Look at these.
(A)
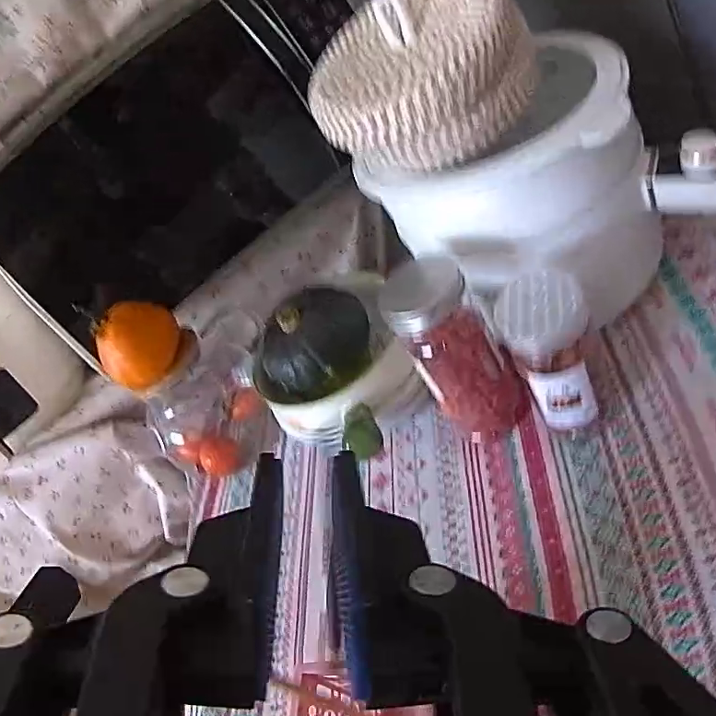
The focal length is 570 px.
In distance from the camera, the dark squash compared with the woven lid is farther.
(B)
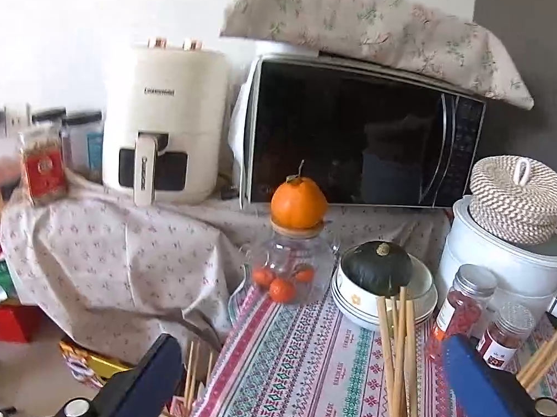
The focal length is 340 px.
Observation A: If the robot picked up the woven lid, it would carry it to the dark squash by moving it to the left in the frame.
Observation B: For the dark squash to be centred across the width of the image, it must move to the left.
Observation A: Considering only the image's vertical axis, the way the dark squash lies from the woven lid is down.
